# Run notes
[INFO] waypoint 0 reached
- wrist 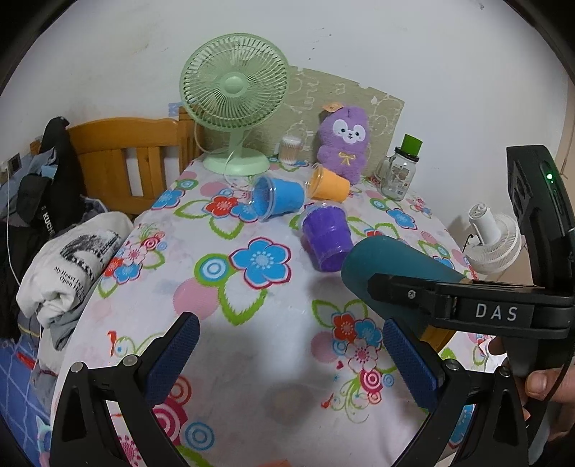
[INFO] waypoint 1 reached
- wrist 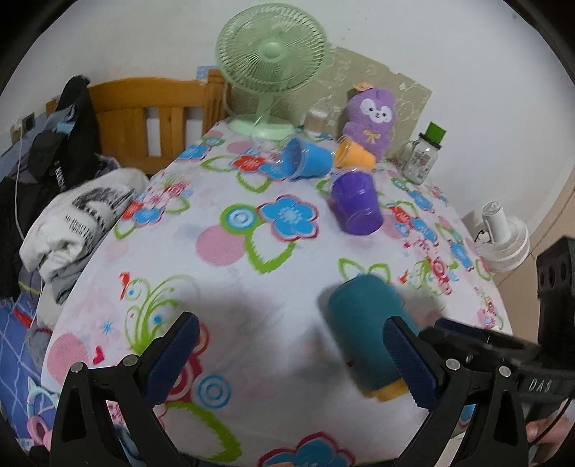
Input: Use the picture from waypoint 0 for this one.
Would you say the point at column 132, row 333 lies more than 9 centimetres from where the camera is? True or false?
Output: True
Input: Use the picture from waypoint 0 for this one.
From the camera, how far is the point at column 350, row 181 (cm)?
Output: 56.8 centimetres
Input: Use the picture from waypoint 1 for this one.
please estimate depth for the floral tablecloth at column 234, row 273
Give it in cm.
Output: 22.1 centimetres
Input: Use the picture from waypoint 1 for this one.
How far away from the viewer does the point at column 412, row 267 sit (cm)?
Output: 29.5 centimetres
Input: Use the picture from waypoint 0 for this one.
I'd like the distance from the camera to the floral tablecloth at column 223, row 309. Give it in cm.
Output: 23.8 centimetres
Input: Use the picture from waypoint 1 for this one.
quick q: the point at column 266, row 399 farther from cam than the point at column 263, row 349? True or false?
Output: False
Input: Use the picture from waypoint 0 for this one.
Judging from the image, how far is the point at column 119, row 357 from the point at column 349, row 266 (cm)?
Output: 25.4 centimetres
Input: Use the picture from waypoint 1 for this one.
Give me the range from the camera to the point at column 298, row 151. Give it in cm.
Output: 34.3 centimetres
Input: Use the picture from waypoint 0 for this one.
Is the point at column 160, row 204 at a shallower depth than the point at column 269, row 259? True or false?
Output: False
